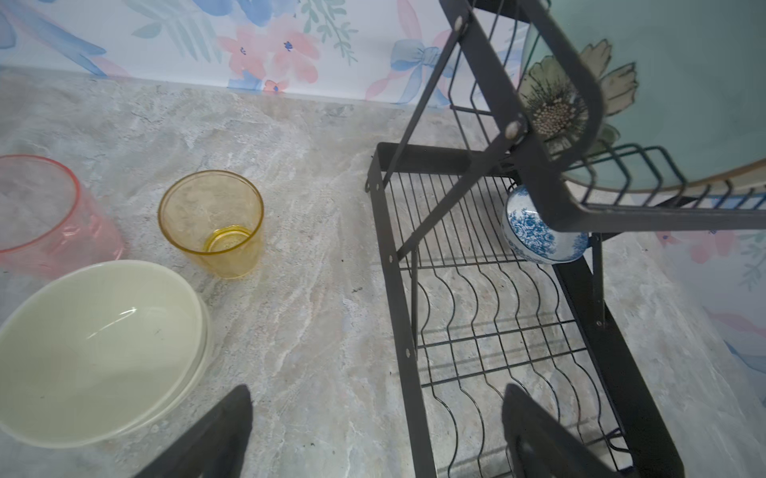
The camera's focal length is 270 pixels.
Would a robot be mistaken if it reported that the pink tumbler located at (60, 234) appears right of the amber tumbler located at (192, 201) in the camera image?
yes
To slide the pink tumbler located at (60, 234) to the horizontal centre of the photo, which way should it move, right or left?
right
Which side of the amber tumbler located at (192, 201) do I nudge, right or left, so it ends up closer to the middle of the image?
left
